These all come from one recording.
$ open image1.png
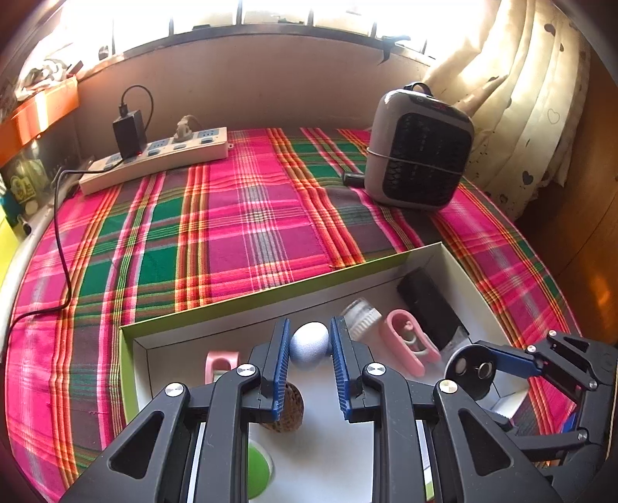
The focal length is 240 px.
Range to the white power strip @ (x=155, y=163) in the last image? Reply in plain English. 10.3 inches, roughly.
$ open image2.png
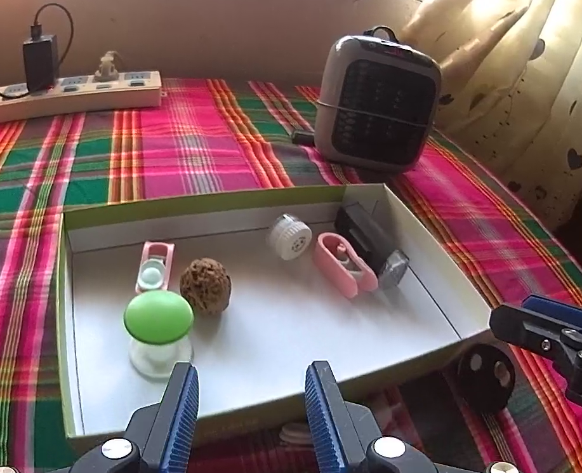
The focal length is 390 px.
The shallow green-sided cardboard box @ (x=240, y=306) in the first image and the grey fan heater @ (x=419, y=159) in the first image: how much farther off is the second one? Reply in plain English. By about 2.9 inches.
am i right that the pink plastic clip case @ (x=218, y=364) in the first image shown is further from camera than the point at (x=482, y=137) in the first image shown Nope.
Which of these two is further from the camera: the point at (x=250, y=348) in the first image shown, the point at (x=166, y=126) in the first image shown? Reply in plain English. The point at (x=166, y=126) in the first image shown, it's more distant.
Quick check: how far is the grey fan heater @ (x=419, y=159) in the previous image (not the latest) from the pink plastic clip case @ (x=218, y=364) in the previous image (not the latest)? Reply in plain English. Roughly 9.7 inches.
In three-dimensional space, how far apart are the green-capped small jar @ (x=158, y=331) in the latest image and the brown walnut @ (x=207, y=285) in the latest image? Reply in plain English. Roughly 1.7 inches in a straight line.
